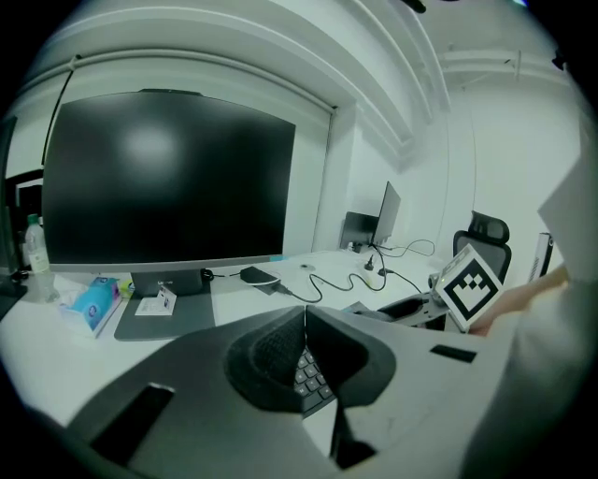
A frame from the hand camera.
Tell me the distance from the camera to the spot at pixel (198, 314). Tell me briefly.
It's about 235 millimeters away.
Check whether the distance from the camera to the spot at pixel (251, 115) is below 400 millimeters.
Yep
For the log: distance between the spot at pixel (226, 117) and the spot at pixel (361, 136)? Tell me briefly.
Around 932 millimeters, point to point.
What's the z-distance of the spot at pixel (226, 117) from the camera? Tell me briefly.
It's roughly 191 millimeters from the lens.
